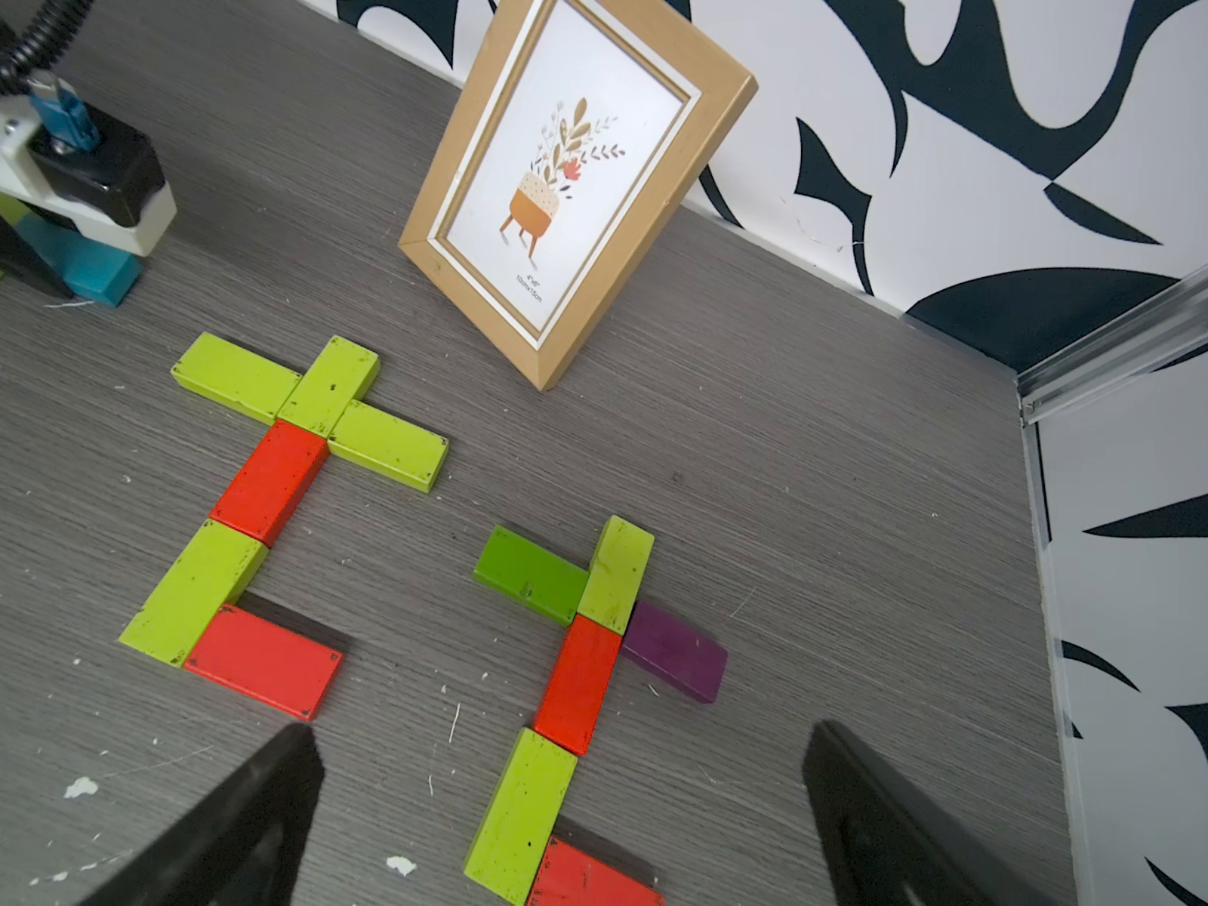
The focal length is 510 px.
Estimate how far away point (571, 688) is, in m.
0.259
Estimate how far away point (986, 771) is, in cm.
30.9
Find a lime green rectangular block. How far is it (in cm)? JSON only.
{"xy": [218, 369], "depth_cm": 28.6}
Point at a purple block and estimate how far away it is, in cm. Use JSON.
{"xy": [667, 646], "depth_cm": 28.1}
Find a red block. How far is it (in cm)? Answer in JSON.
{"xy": [248, 655], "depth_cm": 23.3}
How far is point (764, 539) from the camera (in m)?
0.338
